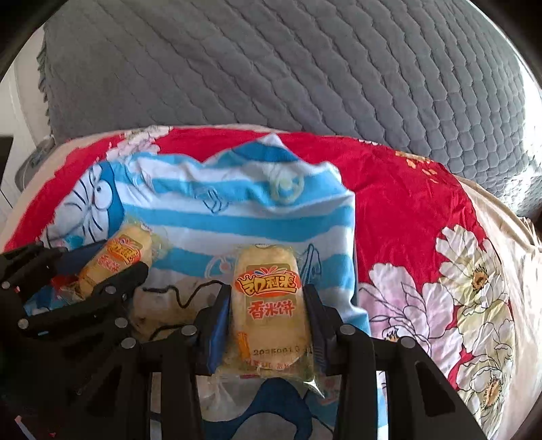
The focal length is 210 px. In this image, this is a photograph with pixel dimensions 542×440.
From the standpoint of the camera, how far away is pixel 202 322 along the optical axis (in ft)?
0.265

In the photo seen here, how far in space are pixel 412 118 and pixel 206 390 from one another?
1.607 feet

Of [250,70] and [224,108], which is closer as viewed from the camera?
[250,70]

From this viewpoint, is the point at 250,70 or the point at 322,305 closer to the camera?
the point at 322,305

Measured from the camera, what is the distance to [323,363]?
0.069m

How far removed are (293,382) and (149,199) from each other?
0.220m

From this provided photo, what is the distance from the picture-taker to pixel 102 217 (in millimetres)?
182

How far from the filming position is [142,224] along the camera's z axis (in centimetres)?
15.7

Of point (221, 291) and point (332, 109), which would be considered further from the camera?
point (332, 109)

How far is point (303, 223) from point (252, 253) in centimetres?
6.4

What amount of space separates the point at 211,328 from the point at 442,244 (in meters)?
0.236

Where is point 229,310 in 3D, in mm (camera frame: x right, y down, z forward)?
(-20, 37, 98)

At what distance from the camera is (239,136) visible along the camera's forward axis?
27.4 centimetres

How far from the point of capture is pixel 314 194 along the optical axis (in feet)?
0.500

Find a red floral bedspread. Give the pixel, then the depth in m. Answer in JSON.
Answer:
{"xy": [406, 210], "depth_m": 0.196}

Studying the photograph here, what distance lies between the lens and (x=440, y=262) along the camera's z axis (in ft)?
0.521

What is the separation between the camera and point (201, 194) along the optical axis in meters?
0.183

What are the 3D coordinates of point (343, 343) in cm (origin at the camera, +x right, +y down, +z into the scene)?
(2.9, 4.1, 6.9)
